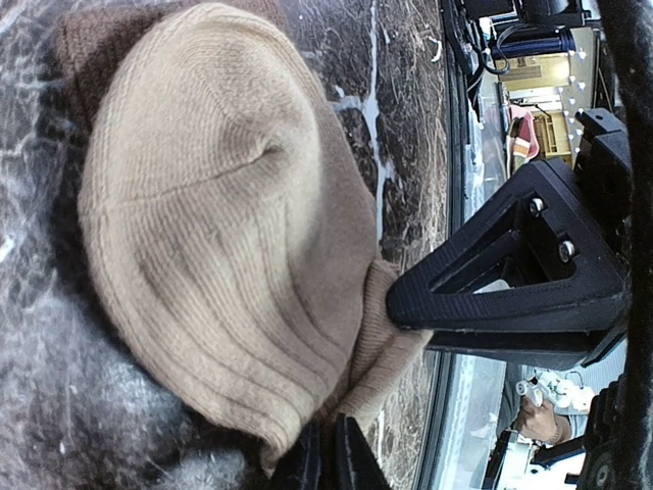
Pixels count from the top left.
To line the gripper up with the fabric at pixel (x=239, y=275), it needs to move 1.8 centimetres to the left.
